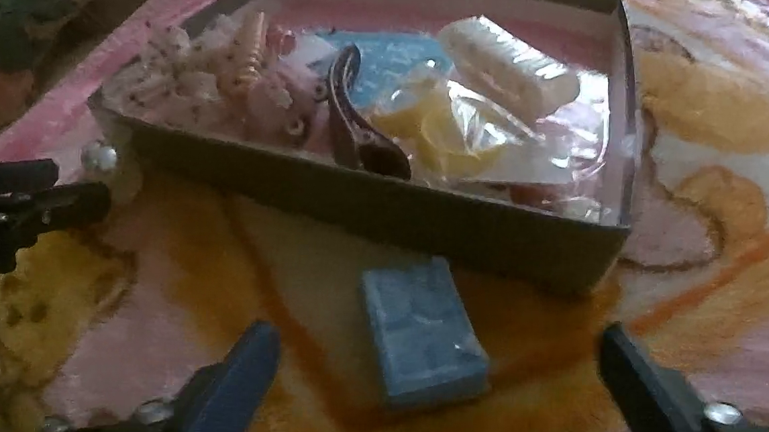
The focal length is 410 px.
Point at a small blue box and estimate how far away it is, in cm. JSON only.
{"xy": [419, 334], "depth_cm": 11.0}
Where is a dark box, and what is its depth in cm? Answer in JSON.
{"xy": [376, 210], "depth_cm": 14.4}
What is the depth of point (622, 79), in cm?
19.8
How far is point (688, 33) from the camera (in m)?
0.30
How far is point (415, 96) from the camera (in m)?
0.18
